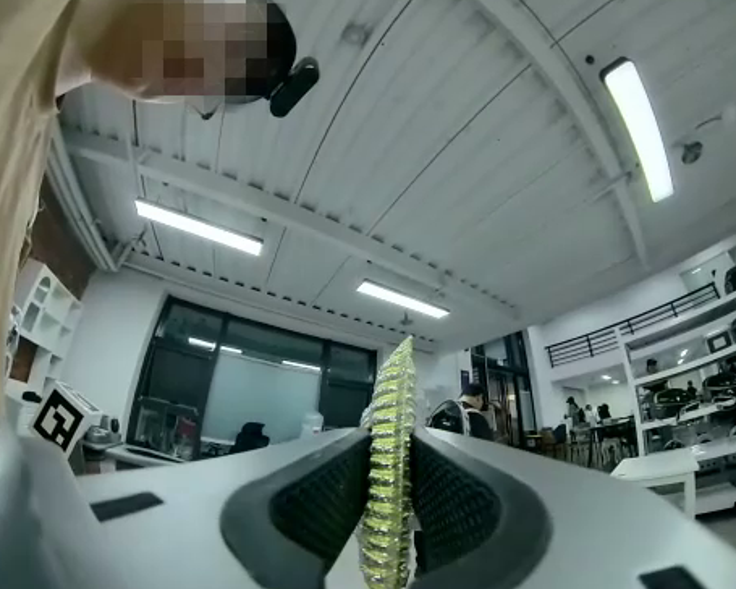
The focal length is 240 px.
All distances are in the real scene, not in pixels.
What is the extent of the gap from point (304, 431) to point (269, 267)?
224.1 cm

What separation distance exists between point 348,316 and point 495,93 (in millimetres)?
3685

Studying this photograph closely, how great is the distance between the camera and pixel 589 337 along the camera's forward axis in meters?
4.12

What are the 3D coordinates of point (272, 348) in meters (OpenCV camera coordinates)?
(-1.617, 0.896, 3.970)

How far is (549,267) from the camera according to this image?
2.57 metres

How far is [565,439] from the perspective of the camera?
3745mm

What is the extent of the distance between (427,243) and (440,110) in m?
1.33

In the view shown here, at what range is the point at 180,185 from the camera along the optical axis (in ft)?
5.90

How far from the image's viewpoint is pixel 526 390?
4.87 m

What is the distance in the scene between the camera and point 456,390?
16.103 feet

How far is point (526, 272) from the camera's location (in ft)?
8.95

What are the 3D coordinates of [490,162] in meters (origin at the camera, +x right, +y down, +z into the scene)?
(0.927, -1.039, 1.640)

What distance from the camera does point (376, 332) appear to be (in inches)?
178.34

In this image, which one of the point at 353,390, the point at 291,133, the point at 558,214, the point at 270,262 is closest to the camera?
the point at 291,133

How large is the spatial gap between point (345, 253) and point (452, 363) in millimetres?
3802

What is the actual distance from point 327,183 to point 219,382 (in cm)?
326.5

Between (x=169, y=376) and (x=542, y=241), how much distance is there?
5.19 m

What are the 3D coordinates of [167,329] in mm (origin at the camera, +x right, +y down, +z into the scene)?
(-3125, 492, 3259)

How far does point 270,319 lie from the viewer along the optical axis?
13.064ft

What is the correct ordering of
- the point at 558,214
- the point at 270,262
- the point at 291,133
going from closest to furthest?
the point at 291,133 → the point at 558,214 → the point at 270,262

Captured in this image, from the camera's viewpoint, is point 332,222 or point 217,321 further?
point 217,321

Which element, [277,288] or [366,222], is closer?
[366,222]
